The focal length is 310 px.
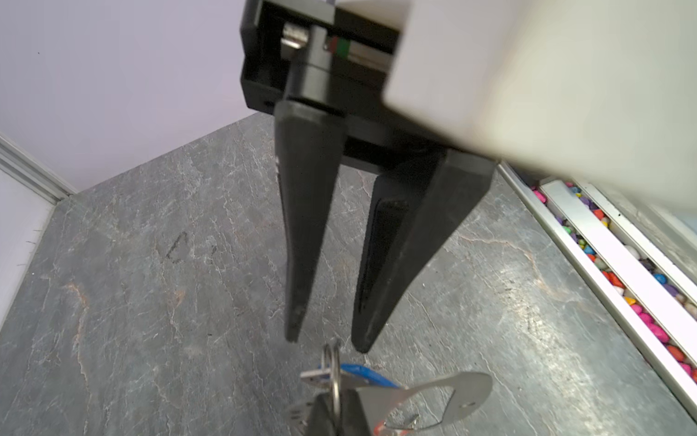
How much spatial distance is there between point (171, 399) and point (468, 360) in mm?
288

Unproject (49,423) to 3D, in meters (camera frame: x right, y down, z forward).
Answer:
(-0.331, 0.212, 0.313)

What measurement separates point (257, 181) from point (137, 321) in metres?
0.229

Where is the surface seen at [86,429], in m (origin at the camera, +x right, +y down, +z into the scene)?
(-0.274, 0.207, 0.299)

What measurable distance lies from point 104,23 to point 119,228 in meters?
0.293

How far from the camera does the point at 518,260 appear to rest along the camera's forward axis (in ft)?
0.963

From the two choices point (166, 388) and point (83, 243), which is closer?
point (166, 388)

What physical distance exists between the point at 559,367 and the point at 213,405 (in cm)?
29.8

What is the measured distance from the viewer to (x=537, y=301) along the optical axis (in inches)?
10.62

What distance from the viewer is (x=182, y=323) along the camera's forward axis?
344mm

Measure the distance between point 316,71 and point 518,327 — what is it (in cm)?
25.9

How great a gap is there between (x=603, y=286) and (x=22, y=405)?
2.031 ft

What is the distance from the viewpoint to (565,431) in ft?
0.712

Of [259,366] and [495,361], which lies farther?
[259,366]

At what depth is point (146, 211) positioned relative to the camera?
48.1 cm

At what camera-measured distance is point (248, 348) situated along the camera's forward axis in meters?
0.307

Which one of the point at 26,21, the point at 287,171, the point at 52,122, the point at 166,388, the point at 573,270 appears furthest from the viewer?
the point at 52,122

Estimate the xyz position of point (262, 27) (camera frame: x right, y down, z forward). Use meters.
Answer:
(-0.025, -0.051, 0.091)

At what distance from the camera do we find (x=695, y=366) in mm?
225

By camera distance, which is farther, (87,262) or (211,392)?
(87,262)

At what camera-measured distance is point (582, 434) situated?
21.4cm

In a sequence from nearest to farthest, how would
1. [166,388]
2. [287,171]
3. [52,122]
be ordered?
[287,171] < [166,388] < [52,122]

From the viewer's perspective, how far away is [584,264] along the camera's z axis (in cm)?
28.1
